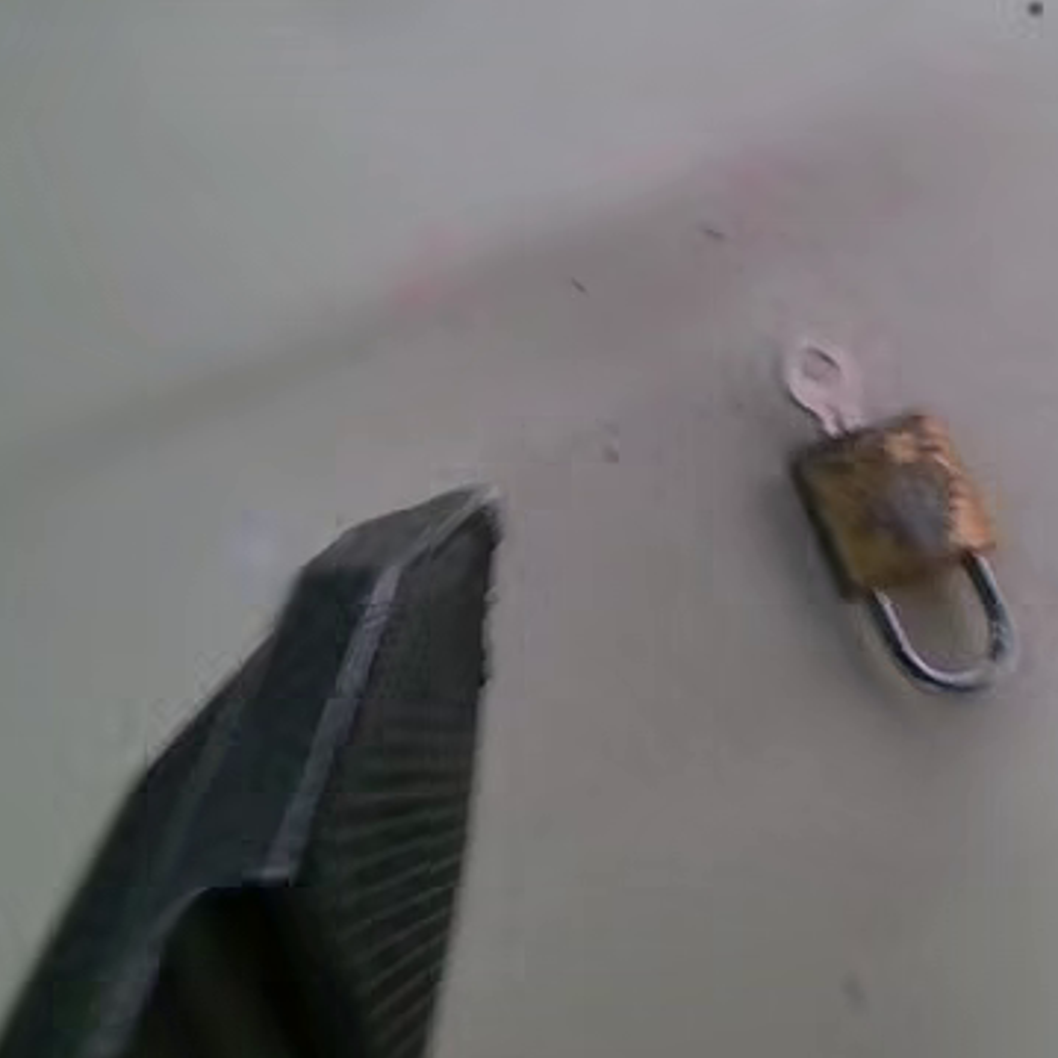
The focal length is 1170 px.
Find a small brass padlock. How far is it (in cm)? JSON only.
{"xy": [894, 505], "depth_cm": 16.6}
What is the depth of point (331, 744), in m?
0.064
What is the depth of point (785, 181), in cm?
19.5
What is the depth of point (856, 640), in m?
0.161
